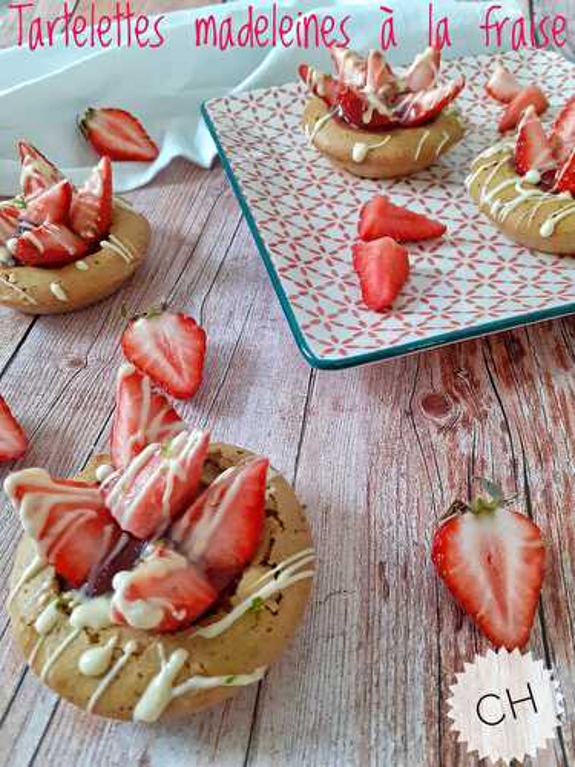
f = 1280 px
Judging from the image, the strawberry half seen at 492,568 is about 4.3 centimeters long.
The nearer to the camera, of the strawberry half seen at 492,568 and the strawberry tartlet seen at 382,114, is the strawberry half.
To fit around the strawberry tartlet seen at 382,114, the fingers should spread 6.4 centimeters.
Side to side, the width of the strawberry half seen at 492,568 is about 3.0 centimeters.
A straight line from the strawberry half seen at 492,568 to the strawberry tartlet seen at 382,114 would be 22.2 centimeters long.
